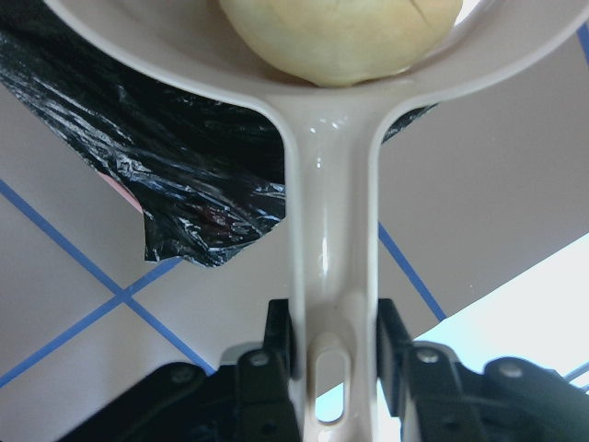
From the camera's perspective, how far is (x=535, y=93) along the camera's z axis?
38.3 centimetres

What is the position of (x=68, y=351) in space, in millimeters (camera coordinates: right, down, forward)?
(-236, 133, 433)

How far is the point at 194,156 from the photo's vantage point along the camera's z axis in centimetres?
27.5

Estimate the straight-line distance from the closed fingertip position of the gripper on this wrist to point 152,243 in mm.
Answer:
166

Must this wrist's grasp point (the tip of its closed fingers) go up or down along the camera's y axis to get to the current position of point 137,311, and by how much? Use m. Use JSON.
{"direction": "down", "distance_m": 0.052}

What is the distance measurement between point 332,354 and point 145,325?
0.335m

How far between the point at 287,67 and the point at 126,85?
143mm

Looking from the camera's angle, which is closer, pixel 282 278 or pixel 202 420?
pixel 202 420

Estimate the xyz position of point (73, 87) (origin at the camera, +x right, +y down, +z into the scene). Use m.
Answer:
(-0.132, -0.076, 0.247)

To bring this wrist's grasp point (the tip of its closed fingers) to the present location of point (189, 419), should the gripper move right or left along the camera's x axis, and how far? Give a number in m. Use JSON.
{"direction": "left", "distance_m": 0.037}

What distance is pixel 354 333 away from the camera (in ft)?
0.481

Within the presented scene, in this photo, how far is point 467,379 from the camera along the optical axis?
10.4 cm

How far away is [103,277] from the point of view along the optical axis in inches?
15.93

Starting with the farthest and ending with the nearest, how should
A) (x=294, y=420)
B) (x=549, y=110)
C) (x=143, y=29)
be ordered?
(x=549, y=110) → (x=143, y=29) → (x=294, y=420)

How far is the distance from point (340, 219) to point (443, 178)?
0.288m

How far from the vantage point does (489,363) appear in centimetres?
11.0

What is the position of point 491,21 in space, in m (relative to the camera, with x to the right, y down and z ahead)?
(0.078, -0.081, 0.176)

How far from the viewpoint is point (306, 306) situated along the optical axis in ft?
0.483

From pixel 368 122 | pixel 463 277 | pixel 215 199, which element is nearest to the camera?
pixel 368 122

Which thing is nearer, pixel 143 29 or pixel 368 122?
pixel 368 122

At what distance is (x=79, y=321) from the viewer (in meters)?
0.421

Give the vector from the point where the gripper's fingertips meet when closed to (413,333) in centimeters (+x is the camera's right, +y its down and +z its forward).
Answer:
(11.3, 8.8, 31.9)

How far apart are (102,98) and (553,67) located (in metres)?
0.365

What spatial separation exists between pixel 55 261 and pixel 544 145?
18.36 inches

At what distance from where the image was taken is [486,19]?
17.8cm

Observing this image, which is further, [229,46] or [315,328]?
[229,46]

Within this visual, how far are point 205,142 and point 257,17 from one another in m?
0.139
